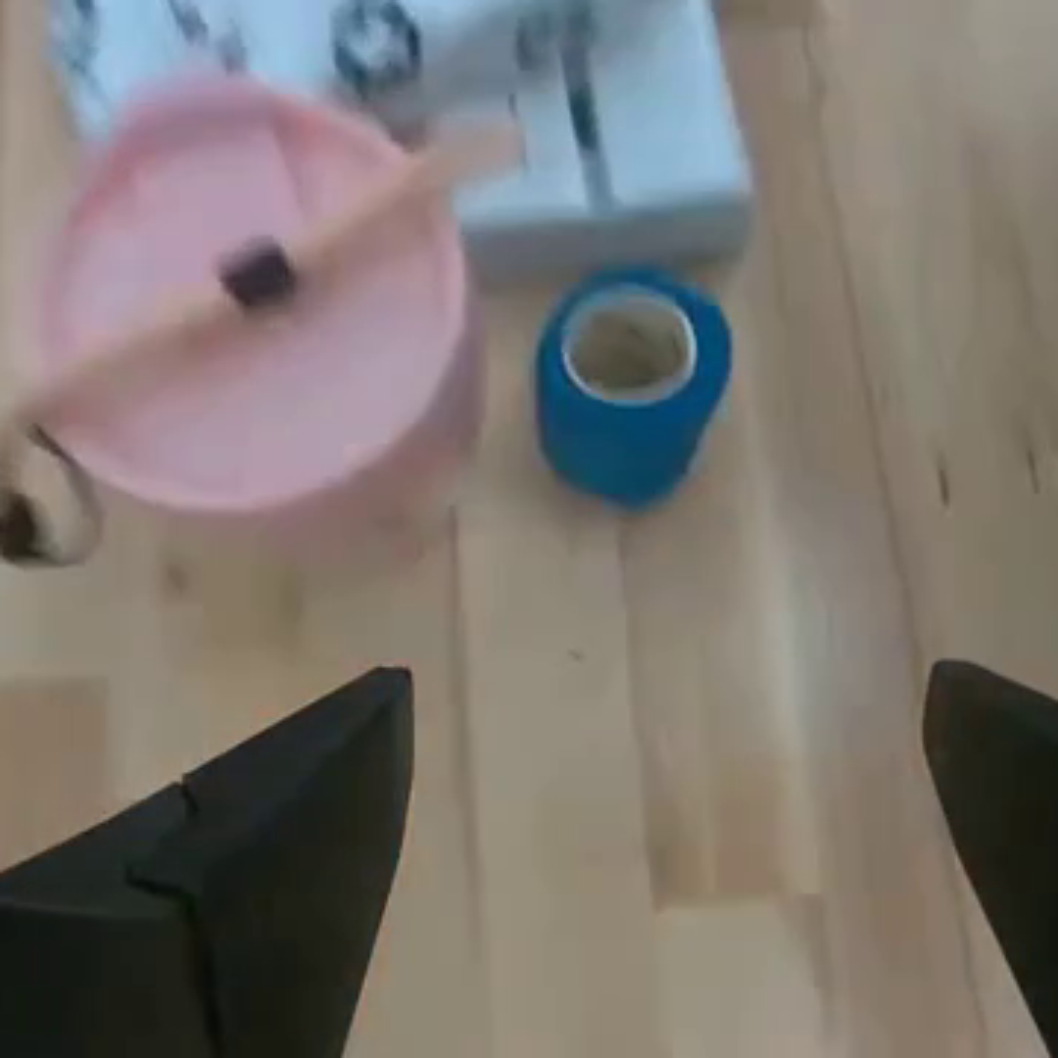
The small blue roll measures forty-one millimetres across.
Tip to tip, the small blue roll measures about sixty millimetres.
The vector from the pink container seen at (301, 427) to the small blue roll seen at (633, 342) has a length of eighty-four millimetres.
Seen from the camera, the small blue roll lies at a depth of two hundred twenty-four millimetres.
